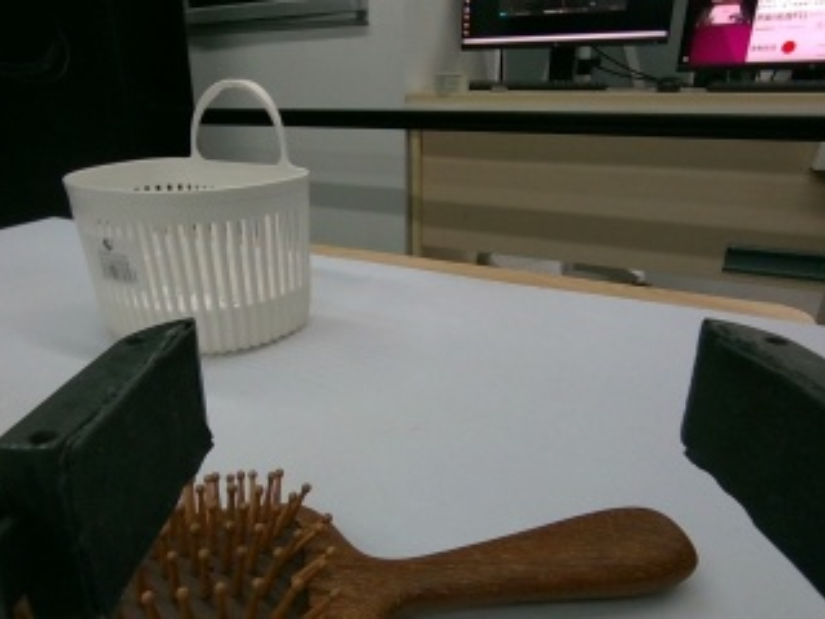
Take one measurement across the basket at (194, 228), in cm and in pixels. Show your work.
True size ≈ 14.0 cm
Edge pixels: (85, 257), (308, 193)
Apparent size = √((308 − 85)² + (257 − 193)²) = 232 px
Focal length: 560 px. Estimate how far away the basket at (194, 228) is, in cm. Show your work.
Depth = focal length × true size ÷ apparent size = 560 × 14.0 ÷ 232 = 33.8 cm
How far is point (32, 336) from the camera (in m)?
0.370
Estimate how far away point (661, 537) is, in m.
0.177
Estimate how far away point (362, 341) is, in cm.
36.1
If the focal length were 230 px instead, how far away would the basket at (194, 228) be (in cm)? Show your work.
Depth = focal length × true size ÷ apparent size = 230 × 14.0 ÷ 232 = 13.9 cm
